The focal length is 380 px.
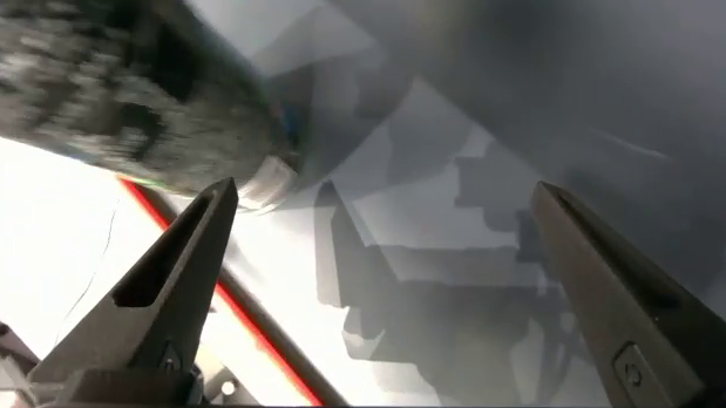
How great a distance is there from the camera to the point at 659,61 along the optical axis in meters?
0.210

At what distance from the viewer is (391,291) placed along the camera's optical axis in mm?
196

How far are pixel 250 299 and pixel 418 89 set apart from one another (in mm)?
148

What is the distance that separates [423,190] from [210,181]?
11.0cm

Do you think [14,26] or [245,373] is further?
[245,373]

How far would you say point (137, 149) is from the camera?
10.2 centimetres

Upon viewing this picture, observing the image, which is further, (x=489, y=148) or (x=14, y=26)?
(x=489, y=148)

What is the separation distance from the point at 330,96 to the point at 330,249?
3.49 inches

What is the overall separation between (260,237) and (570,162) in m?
0.170

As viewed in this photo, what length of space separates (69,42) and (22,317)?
21.5 cm

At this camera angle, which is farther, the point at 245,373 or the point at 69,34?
the point at 245,373

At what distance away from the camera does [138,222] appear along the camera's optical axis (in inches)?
8.32

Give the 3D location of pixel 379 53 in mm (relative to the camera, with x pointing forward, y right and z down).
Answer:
(227, 10, -89)

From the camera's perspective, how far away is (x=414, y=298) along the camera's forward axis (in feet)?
0.636

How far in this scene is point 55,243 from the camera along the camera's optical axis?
0.216 metres

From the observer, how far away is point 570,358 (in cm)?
18.2

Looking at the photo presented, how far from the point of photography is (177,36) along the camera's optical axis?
0.098 metres

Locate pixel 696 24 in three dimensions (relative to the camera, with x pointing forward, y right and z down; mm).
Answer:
(212, 184, -100)

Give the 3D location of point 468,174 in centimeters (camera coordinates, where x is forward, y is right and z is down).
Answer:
(20.6, 5.6, -1.6)

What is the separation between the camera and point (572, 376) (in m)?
0.180

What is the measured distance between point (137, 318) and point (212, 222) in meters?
0.035
